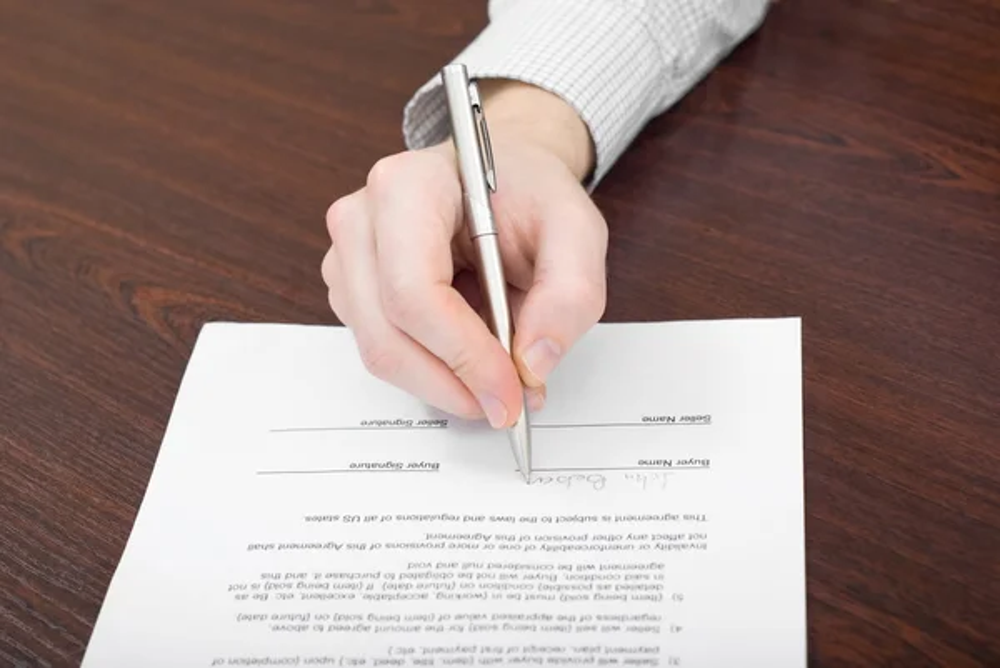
(1) What is the distance between the camera and the silver pen (centimeters)? A rough figure will do. Don't use digits.
Solution: Fifty-two centimetres
(2) Find out if the pen clip is farther than 90 centimetres from the camera
Answer yes or no.
Solution: No
(3) What is the distance between the camera and pixel (x=272, y=75) (centimeters)? A rough figure will do. Don't use digits.
Solution: Sixty-eight centimetres
(4) Judging by depth only, is pixel (x=67, y=200) nearer to the viewer than pixel (x=454, y=455)? Answer yes or no.
Solution: No
(5) Estimate the camera's range to pixel (x=734, y=358). Give it in centimeters. A rough figure will do. Don't use digits.
Solution: Fifty-three centimetres
(6) distance pixel (x=272, y=75) and the silver pen at (x=485, y=224)
Give it in centimeters. A rough figure will do. Don't use digits.
Solution: Twenty centimetres
